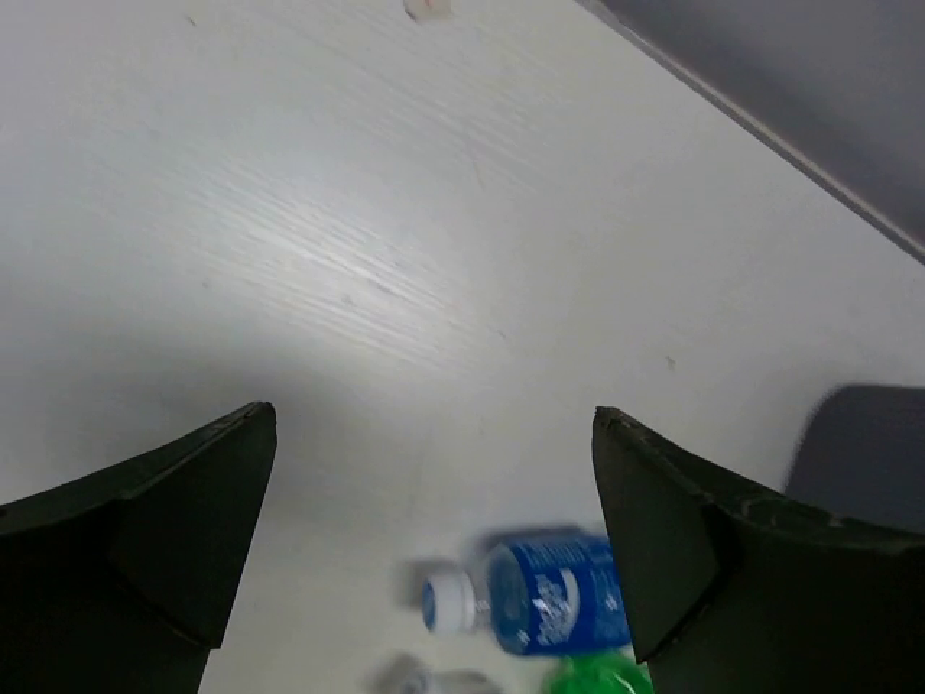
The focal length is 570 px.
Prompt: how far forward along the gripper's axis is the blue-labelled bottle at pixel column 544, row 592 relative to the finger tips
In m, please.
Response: Looks like 0.007 m.

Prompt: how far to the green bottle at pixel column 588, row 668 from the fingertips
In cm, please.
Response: Close to 28.8 cm.

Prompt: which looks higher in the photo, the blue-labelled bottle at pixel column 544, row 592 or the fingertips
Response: In the photo, the fingertips appear higher than the blue-labelled bottle at pixel column 544, row 592.

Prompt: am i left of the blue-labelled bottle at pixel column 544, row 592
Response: Yep

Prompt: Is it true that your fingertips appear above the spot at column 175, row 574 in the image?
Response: Yep.

